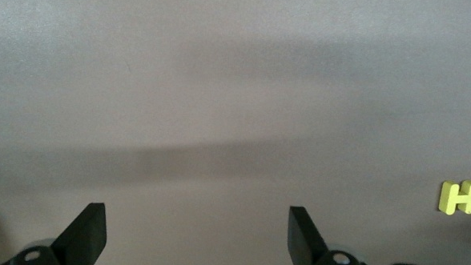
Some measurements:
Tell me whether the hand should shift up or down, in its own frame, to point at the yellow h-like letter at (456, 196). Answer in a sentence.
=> Move the gripper down.
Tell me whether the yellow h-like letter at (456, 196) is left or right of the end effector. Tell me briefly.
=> Confirmed: right.
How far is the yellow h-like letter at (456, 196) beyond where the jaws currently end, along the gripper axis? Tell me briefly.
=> Roughly 12.2 cm ahead of the tips.
